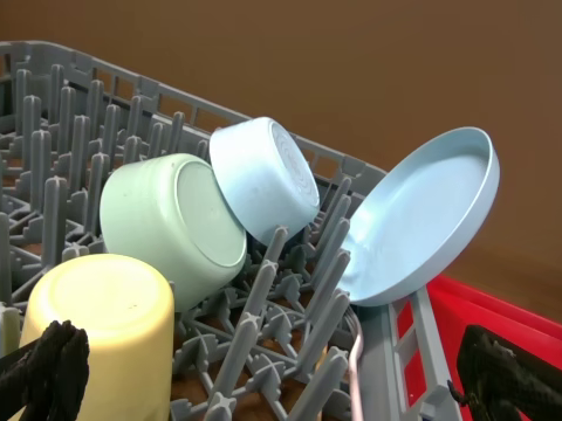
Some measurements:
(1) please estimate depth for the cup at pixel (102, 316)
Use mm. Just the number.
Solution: 146
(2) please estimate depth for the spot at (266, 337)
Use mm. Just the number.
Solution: 302
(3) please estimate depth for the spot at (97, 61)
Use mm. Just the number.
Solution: 464
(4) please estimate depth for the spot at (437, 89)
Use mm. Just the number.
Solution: 552
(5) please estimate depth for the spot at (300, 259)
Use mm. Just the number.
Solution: 391
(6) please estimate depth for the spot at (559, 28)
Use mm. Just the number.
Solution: 504
